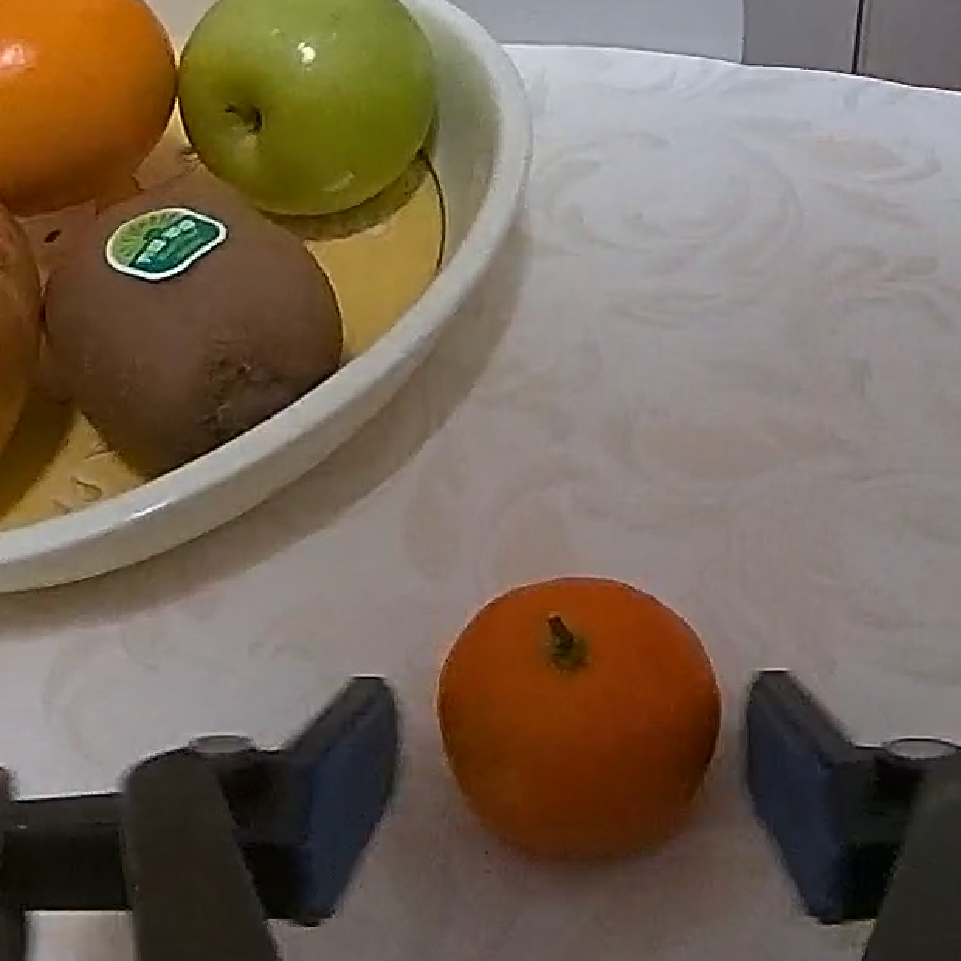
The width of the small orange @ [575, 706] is 3.7 centimeters.
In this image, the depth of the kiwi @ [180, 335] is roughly 17.7 centimeters.
